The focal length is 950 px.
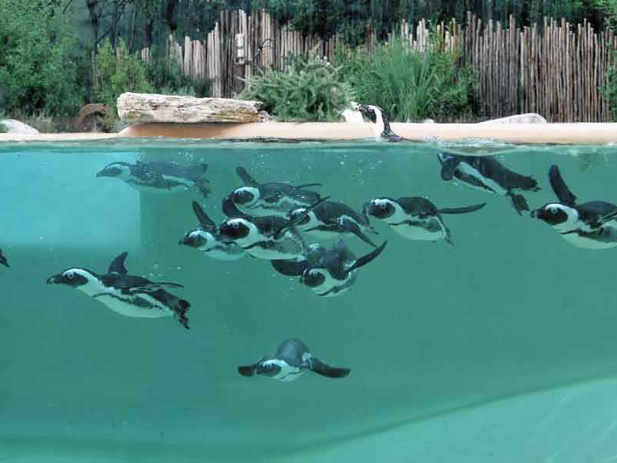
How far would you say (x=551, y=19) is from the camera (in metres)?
13.8

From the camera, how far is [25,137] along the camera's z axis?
28.2 feet

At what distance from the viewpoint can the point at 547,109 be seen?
13680 mm

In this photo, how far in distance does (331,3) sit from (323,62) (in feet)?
21.0

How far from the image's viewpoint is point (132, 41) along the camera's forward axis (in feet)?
57.0

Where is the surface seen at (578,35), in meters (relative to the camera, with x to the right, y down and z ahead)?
(3.83, -2.78, 13.45)

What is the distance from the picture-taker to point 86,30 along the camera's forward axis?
19.3 meters

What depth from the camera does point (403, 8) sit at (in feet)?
55.7

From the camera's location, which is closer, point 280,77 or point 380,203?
point 380,203

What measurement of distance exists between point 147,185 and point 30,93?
670cm

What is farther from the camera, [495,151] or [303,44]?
[303,44]

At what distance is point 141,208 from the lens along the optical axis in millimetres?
8346

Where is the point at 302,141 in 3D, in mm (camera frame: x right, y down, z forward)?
(-55, -803, 8422)

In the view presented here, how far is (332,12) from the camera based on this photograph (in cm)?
1650

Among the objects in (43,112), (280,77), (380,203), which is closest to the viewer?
(380,203)

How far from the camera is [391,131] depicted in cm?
843

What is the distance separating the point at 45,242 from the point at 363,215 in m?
2.87

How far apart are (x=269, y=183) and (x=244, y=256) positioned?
0.76 metres

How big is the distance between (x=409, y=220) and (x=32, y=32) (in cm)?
849

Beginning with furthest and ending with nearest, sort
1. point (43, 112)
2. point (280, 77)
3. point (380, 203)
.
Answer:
1. point (43, 112)
2. point (280, 77)
3. point (380, 203)

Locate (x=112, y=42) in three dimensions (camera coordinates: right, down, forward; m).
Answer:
(-3.66, -3.52, 17.71)

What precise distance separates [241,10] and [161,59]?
146cm
